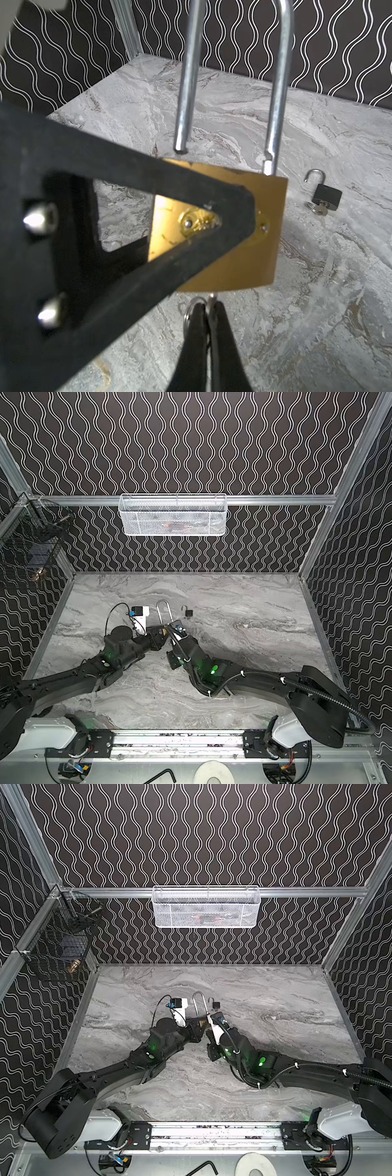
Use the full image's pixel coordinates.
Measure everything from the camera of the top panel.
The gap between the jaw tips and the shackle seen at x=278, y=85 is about 0.09 metres.
